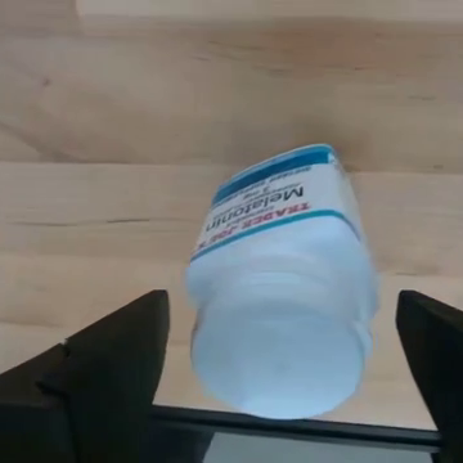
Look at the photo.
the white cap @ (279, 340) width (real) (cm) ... 3.6
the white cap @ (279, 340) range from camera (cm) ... 8.5
